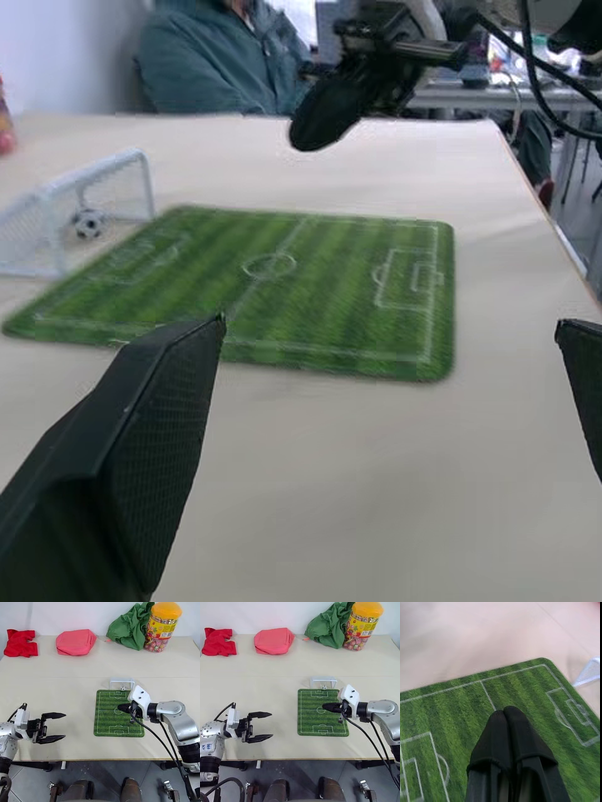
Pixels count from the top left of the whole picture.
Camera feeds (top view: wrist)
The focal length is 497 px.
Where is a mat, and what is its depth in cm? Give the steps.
Location: (283, 283)
Edges: (64, 279), (454, 302)
Size in pixels = √((454 - 64)² + (302 - 279)²) = 391 px
Real size ≈ 23.1 cm
Depth = focal length × real size / size in pixels = 497 × 23.1 / 391 = 29.4 cm
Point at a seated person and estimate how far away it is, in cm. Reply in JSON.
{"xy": [225, 64], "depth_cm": 108.1}
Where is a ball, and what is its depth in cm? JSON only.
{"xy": [88, 225], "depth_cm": 36.5}
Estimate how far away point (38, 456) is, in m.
0.06
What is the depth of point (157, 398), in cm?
6.9
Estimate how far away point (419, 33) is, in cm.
30.5
